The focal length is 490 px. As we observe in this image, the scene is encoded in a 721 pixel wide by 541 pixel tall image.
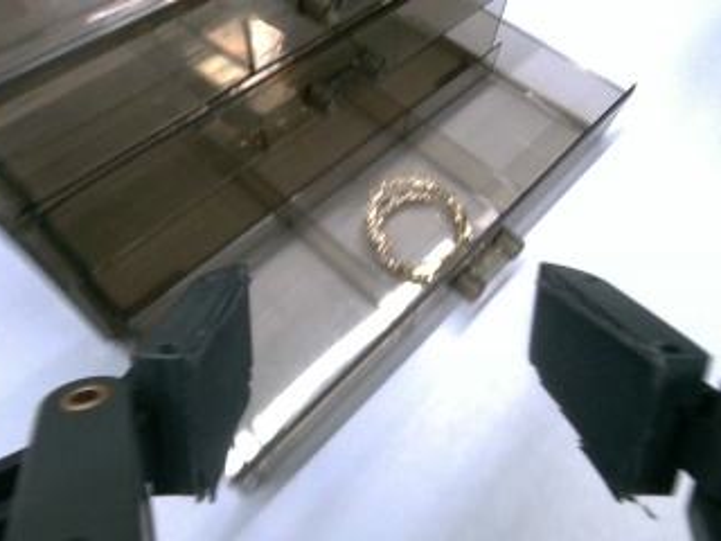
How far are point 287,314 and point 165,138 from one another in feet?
0.253

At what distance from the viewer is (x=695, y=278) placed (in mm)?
205

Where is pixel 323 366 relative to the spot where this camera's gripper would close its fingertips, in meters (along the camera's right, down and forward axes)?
(-0.018, 0.027, 0.061)

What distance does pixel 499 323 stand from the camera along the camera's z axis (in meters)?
0.190

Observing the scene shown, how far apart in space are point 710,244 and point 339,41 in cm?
17.8

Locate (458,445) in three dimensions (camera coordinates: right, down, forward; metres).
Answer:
(0.033, 0.059, 0.165)

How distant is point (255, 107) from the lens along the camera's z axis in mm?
157

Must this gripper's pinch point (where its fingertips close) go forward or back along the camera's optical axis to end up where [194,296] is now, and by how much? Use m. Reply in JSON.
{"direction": "back", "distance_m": 0.028}

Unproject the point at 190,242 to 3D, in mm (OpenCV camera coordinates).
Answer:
(-69, -11, 197)

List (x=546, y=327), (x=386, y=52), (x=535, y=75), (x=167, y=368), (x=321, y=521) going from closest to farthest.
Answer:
(x=167, y=368) < (x=546, y=327) < (x=321, y=521) < (x=386, y=52) < (x=535, y=75)

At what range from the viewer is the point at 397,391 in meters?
0.173

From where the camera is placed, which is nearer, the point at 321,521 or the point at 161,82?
the point at 161,82

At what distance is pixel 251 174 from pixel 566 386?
0.165 meters

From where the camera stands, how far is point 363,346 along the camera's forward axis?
0.180 meters

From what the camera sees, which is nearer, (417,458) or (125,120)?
(125,120)

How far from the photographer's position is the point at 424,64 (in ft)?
0.838

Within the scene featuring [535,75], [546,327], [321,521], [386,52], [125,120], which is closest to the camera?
[546,327]

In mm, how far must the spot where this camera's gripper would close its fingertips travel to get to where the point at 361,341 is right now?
69

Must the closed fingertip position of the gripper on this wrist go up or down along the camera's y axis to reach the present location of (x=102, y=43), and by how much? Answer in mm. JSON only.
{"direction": "up", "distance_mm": 57}

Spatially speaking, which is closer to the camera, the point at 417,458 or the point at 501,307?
the point at 417,458

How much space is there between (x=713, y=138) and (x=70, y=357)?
1.001 ft

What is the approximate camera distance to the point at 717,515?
6.3 centimetres

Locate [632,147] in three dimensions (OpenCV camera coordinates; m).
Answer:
(0.132, -0.060, 0.242)

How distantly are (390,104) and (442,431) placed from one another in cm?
15.6

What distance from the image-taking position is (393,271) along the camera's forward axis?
0.196 m

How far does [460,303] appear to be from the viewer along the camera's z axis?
19.3 cm
